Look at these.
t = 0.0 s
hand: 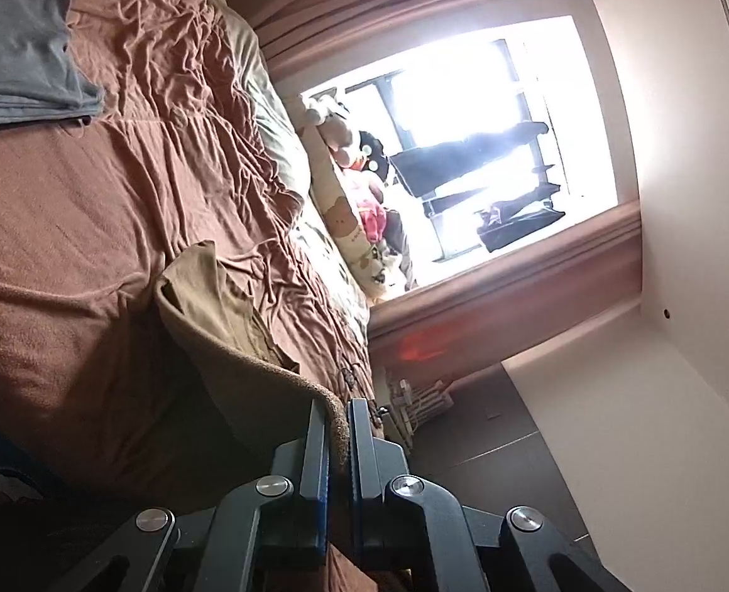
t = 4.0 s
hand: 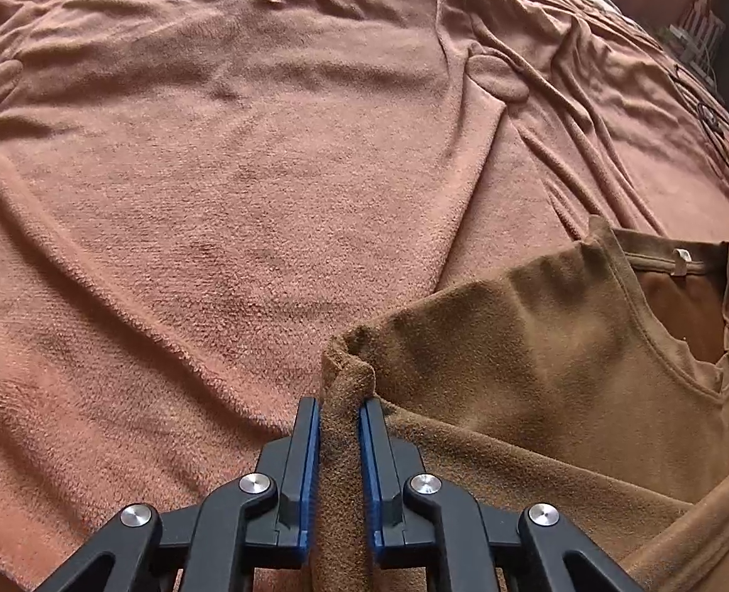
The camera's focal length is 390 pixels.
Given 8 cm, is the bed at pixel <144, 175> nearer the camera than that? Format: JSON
{"value": false}

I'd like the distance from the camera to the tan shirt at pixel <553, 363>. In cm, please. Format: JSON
{"value_cm": 14.5}

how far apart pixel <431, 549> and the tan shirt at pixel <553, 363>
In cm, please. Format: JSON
{"value_cm": 10.4}

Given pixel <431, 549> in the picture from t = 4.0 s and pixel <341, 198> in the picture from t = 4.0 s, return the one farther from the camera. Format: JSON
{"value": "pixel <341, 198> in the picture from t = 4.0 s"}

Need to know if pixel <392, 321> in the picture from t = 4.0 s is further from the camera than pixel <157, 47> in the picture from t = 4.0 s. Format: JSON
{"value": false}

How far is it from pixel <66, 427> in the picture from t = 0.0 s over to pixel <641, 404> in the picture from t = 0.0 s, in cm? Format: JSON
{"value_cm": 254.4}

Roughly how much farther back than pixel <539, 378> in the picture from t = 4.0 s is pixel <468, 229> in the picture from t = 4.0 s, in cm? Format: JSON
{"value_cm": 4.3}

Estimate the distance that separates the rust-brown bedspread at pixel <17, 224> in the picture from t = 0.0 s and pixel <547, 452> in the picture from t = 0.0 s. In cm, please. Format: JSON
{"value_cm": 232.2}

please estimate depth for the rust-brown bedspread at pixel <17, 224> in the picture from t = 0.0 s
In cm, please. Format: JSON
{"value_cm": 24.4}

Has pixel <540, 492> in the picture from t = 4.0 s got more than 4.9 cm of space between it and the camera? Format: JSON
{"value": true}

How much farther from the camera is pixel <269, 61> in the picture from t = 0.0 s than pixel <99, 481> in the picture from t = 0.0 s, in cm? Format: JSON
{"value_cm": 136.2}

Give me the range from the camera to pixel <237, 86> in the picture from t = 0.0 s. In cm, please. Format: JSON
{"value_cm": 104.2}

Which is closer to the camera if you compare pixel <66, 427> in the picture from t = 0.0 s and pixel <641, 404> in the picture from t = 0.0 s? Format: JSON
{"value": "pixel <66, 427> in the picture from t = 0.0 s"}

